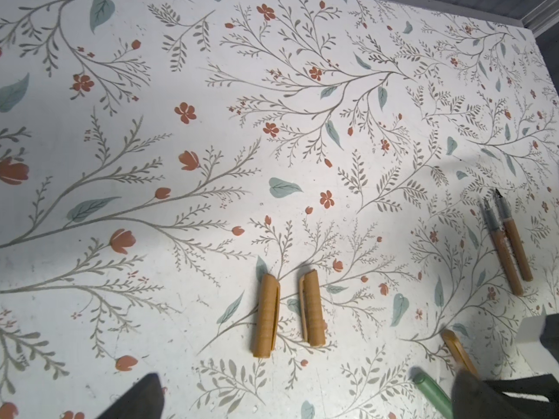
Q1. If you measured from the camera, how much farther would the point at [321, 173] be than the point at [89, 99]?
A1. 5.8 centimeters

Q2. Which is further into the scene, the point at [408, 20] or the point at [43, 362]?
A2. the point at [408, 20]

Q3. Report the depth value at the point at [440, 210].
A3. 33.3 centimeters

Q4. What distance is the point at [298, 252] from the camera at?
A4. 25.3 centimeters

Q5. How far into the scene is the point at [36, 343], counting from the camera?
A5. 18.0 centimeters

